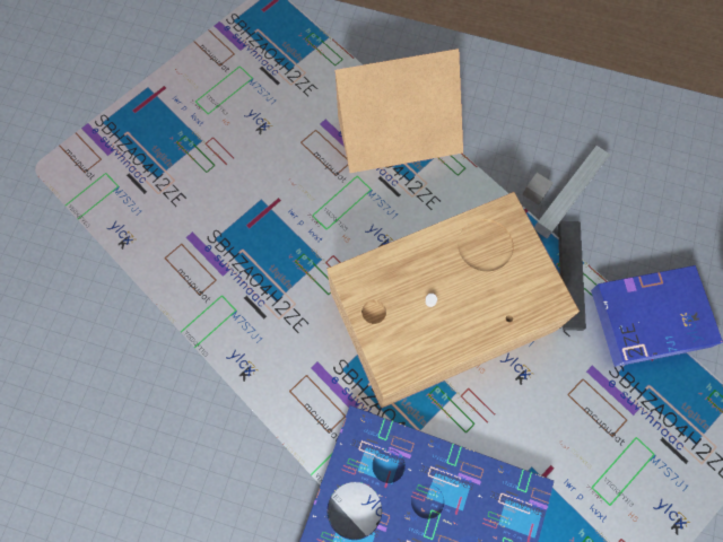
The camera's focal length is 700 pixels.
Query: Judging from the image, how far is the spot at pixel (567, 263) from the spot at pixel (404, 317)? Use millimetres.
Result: 172 mm
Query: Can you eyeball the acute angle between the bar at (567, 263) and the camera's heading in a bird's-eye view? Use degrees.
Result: 3 degrees
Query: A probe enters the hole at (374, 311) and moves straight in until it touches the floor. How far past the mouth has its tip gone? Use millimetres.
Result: 11 mm
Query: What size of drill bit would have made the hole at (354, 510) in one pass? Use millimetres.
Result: 43 mm
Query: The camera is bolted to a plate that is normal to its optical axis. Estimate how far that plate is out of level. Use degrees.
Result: 18 degrees
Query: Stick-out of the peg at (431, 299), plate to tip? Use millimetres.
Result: 6 mm
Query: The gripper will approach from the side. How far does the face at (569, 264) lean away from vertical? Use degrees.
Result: 90 degrees
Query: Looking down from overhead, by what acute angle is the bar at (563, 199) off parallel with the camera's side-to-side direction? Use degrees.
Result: 52 degrees
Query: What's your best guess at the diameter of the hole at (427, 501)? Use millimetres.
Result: 26 mm
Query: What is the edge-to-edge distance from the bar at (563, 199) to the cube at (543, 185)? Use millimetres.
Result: 10 mm
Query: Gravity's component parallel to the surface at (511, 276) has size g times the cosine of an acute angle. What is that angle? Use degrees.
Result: 90 degrees
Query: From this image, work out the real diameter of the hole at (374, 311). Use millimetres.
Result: 19 mm
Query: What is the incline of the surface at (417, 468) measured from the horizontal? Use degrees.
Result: 0 degrees
